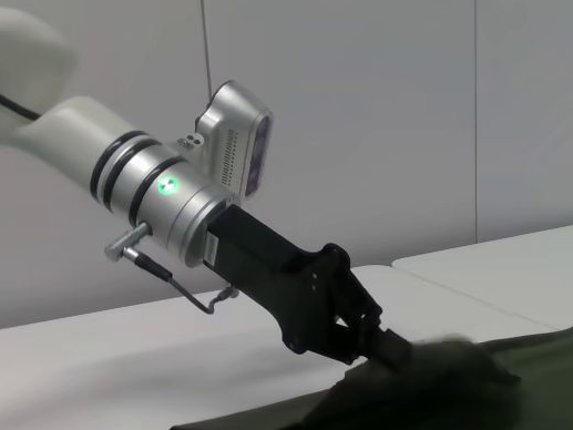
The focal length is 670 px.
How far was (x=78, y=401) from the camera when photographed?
55.0cm

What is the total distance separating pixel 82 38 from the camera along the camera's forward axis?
0.781 m

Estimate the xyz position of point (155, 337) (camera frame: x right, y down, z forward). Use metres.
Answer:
(-0.132, 0.124, 0.682)

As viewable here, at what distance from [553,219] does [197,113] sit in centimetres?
60.4

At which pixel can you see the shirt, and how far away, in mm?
(444, 411), 467 mm

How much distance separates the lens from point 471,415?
1.507 feet

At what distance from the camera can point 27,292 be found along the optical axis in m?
0.804

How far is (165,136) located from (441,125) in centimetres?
40.0

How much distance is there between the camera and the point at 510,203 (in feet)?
3.414

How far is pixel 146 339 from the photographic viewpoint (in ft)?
2.220

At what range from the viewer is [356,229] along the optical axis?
0.949 m

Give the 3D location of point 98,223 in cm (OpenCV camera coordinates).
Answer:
(-22.7, 1.0, 82.1)

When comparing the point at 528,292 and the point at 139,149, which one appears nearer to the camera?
the point at 139,149

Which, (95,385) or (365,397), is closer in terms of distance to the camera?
(365,397)

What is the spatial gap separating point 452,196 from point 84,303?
21.26 inches

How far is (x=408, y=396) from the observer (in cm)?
48.3

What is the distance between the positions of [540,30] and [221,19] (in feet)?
1.611

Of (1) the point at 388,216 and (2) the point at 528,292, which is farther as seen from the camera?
(1) the point at 388,216
